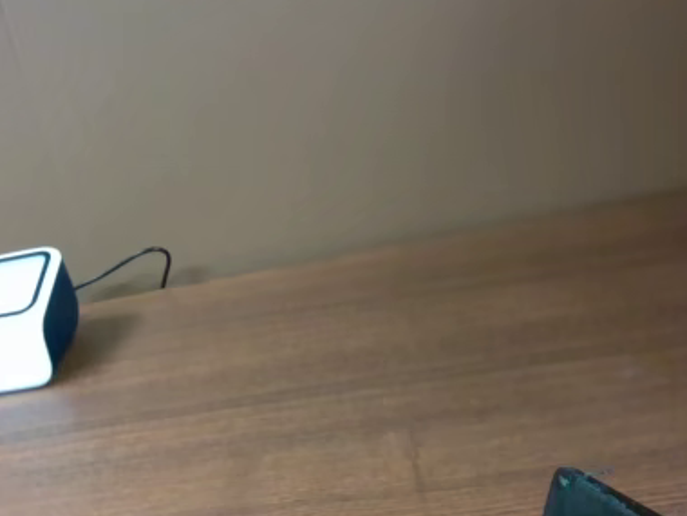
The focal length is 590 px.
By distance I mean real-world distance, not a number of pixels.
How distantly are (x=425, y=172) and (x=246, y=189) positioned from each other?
0.603 ft

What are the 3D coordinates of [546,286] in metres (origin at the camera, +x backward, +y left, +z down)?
(-0.519, -0.168, 0.025)

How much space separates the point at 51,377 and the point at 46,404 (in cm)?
3.2

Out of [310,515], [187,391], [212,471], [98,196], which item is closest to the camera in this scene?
[310,515]

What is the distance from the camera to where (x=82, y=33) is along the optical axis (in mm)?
517

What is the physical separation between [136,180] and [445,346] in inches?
13.64

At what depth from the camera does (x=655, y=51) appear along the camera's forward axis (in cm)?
60.1

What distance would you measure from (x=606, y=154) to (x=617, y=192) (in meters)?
0.04

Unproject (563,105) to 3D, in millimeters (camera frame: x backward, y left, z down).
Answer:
(-611, -211, -148)

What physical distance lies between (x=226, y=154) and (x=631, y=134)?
0.41m

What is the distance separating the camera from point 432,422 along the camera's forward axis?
38.1 cm

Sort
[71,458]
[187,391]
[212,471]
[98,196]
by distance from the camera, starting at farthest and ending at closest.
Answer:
[98,196], [187,391], [71,458], [212,471]

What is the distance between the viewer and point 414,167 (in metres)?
0.62

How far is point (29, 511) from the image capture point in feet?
1.13

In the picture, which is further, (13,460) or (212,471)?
(13,460)

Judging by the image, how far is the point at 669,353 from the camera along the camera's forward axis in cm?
41.5

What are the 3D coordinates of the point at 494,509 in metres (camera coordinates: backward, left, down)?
(-0.314, -0.078, 0.132)

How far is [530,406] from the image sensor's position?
0.38 m

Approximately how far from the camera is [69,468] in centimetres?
37.8

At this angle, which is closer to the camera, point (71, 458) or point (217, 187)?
point (71, 458)

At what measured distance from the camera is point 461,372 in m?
0.42

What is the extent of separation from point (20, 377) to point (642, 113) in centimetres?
63.8
